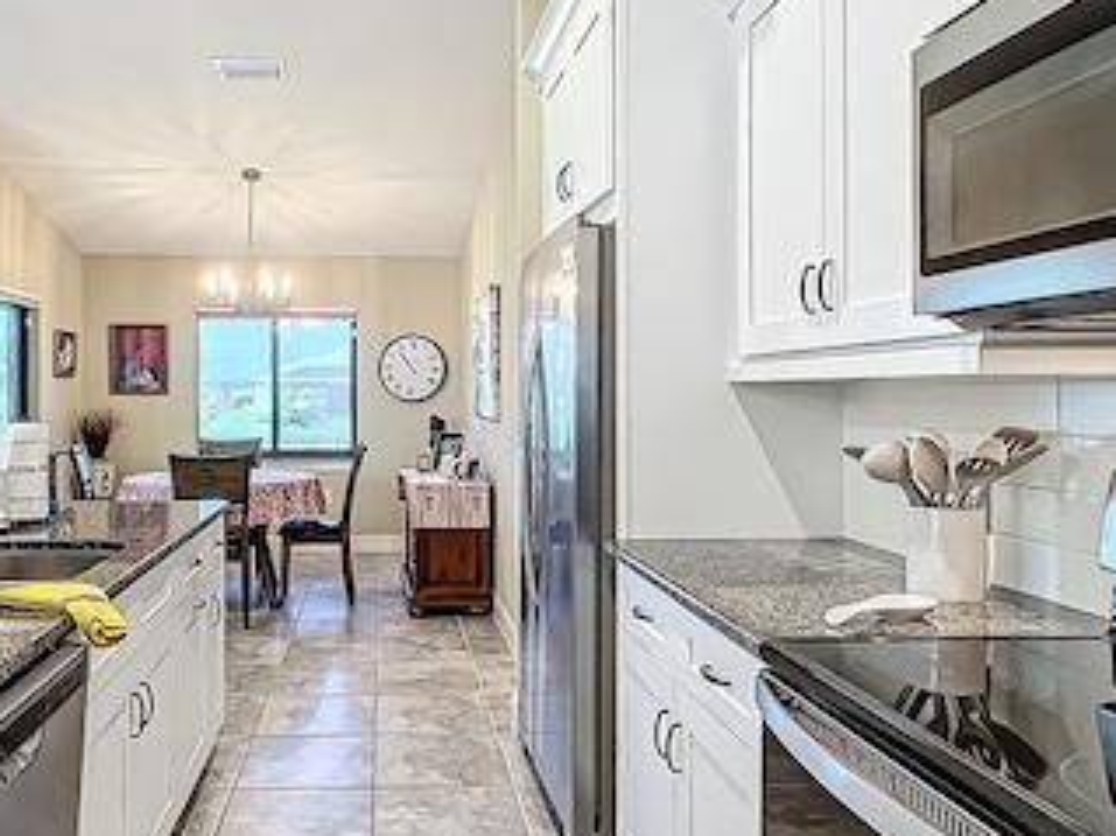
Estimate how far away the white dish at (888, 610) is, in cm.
169.8
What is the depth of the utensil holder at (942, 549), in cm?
186.7
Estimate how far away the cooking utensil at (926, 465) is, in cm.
188.1
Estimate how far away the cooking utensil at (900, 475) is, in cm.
189.9
